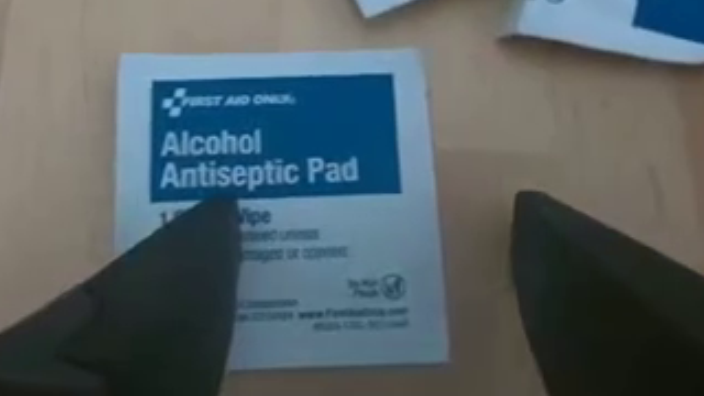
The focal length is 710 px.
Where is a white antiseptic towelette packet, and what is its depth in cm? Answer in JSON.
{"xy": [291, 130], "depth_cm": 10.3}
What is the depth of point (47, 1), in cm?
10.8
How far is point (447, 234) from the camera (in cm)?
10.1
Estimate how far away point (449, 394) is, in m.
0.10
